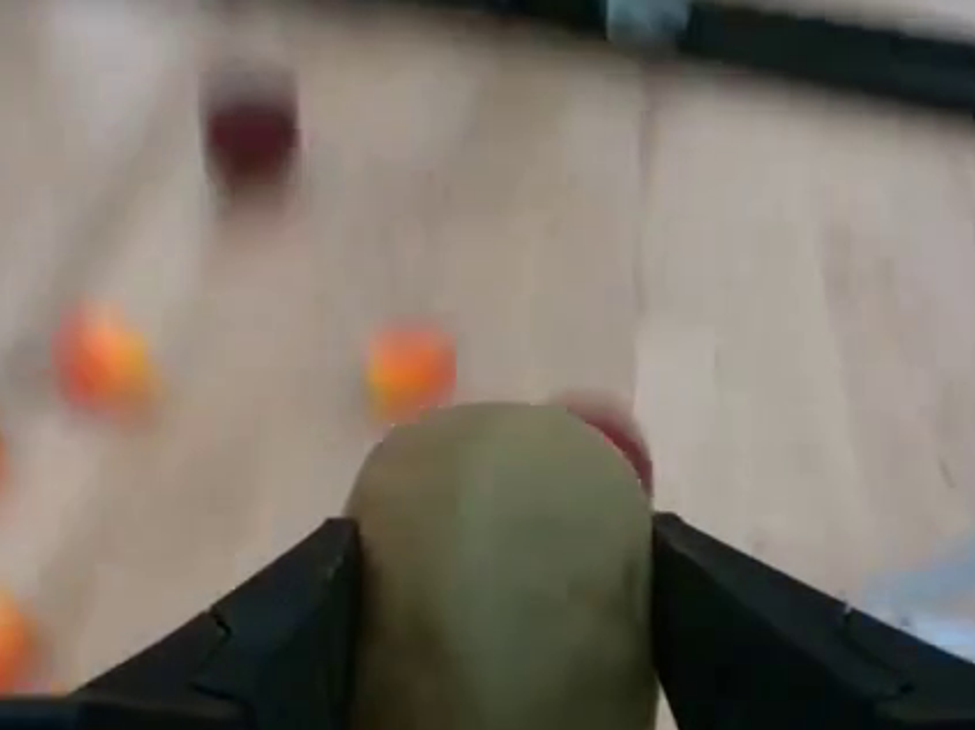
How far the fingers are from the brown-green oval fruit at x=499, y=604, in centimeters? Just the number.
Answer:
1.9
